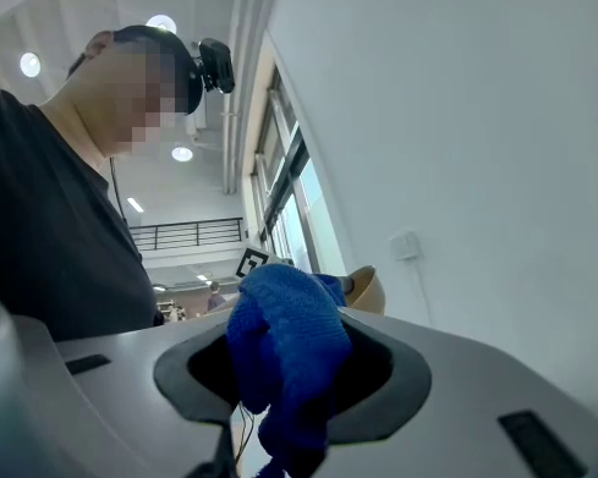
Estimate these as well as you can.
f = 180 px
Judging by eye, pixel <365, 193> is 29.2 inches from the camera.
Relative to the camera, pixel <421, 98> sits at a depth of 16.3 inches.
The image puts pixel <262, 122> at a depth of 130.6 inches.
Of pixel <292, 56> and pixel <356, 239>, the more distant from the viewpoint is pixel <292, 56>.
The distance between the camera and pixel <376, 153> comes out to 25.4 inches.
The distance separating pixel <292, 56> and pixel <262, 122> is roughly 97.1 inches.
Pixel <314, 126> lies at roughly 40.0 inches from the camera.
